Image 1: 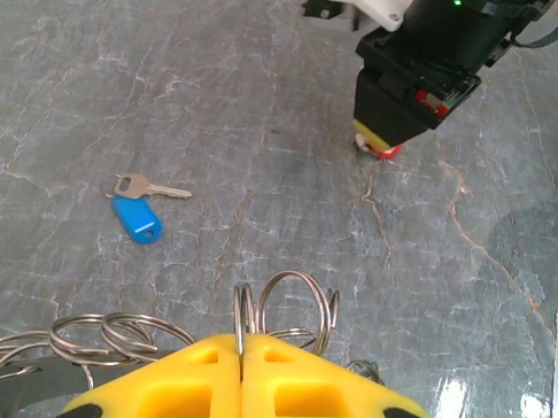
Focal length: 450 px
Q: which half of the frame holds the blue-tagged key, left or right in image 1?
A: left
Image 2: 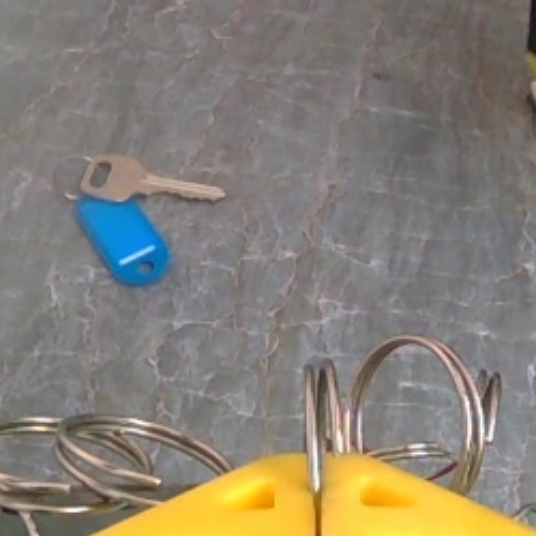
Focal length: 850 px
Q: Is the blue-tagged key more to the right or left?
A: left
